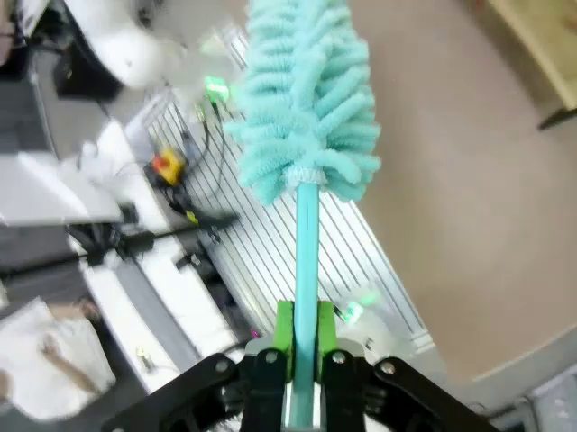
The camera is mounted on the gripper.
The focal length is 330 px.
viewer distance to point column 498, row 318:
53.6 cm
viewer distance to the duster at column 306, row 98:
12.5 cm
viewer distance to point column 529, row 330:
50.6 cm
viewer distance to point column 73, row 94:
178.2 cm
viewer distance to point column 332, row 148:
13.6 cm
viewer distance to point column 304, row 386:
12.0 cm
